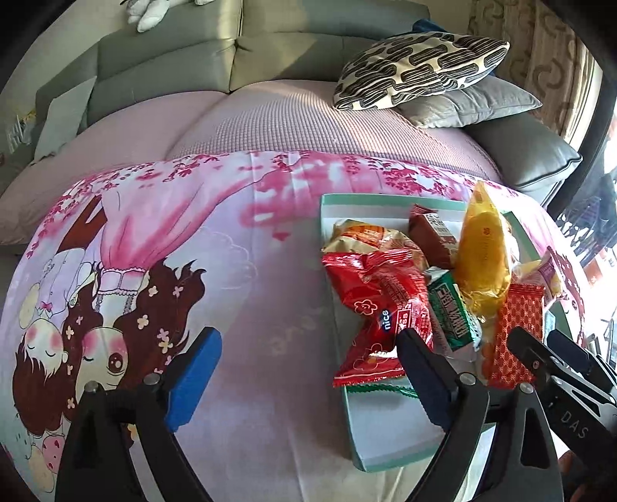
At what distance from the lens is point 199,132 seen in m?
0.38

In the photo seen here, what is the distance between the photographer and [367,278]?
132 mm

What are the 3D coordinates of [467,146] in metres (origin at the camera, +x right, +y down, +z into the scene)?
(0.365, -0.273, 0.399)

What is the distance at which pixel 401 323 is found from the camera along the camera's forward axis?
0.378ft

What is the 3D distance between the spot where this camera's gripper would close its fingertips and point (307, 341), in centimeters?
4.7

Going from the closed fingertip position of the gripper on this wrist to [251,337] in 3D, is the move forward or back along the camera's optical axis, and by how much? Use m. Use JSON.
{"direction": "forward", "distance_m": 0.040}

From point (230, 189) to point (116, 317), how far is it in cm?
19.2

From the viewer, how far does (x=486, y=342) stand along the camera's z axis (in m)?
0.15

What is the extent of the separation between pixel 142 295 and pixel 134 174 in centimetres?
24.3

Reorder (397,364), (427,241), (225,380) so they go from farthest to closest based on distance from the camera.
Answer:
(427,241) > (225,380) > (397,364)

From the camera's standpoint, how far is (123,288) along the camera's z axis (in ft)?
0.60

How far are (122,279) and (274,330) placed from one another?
0.17m

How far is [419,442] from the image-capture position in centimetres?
12.6

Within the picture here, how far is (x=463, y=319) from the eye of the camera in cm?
13.0

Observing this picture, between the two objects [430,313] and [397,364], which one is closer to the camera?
[397,364]

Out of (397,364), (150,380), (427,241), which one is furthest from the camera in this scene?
(427,241)

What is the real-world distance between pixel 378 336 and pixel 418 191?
24.2 centimetres

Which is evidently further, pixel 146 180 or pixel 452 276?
pixel 146 180

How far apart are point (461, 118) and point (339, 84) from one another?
292 millimetres

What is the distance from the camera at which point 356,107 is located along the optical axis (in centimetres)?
39.9

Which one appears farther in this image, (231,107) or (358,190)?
(231,107)

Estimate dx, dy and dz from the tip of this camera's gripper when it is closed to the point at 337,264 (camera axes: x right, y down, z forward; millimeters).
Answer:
(18, -35, 8)

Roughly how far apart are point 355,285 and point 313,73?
0.84m

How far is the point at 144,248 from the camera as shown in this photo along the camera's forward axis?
20.8cm

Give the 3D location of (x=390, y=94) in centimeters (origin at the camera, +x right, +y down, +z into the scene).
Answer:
(16.8, -35.0, 36.8)

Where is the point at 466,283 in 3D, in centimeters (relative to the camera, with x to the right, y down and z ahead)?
(12.1, 1.4, 15.2)

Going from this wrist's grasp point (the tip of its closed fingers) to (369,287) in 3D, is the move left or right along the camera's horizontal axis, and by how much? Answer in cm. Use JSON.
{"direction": "right", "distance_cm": 3.4}
